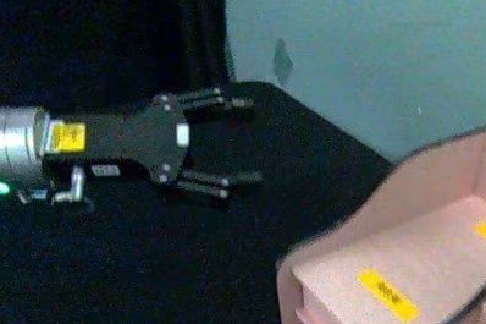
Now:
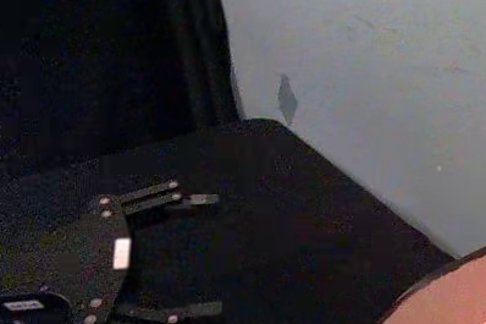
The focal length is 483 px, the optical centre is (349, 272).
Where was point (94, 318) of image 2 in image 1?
[166, 177]
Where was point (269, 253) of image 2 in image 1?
[275, 182]
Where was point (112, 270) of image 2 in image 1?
[177, 147]
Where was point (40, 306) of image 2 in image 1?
[118, 173]
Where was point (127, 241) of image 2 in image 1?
[186, 127]
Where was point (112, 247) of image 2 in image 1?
[175, 130]
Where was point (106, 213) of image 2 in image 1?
[167, 107]
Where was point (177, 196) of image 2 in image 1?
[221, 99]
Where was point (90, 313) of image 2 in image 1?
[163, 174]
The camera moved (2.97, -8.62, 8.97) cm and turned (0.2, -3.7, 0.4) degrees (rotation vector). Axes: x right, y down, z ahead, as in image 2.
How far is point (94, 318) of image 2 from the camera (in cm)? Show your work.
In image 1: (166, 177)
Lens distortion: small
With the camera's turn undone = (166, 177) rotated by (-0.2, 3.7, -0.4) degrees = (200, 182)
Parallax in y = 182 - 318 = -136 px
Pixels from centre = 182 - 272 = -90 px
Depth = (focal length * move down - pixels from centre * move ahead) / parallax = (483 * (-8.62) - (-90) * 8.97) / (-136) = (-4163.46 - (-807.3)) / (-136) = -3356.16 / (-136) = 24.7 cm
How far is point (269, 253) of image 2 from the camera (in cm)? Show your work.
In image 1: (275, 182)
Lens distortion: small
With the camera's turn undone = (275, 182) rotated by (-0.2, 3.7, -0.4) degrees = (306, 185)
Parallax in y = 185 - 253 = -68 px
Pixels from centre = 185 - 272 = -87 px
Depth = (focal length * move down - pixels from centre * move ahead) / parallax = (483 * (-8.62) - (-87) * 8.97) / (-68) = (-4163.46 - (-780.39)) / (-68) = -3383.07 / (-68) = 49.8 cm
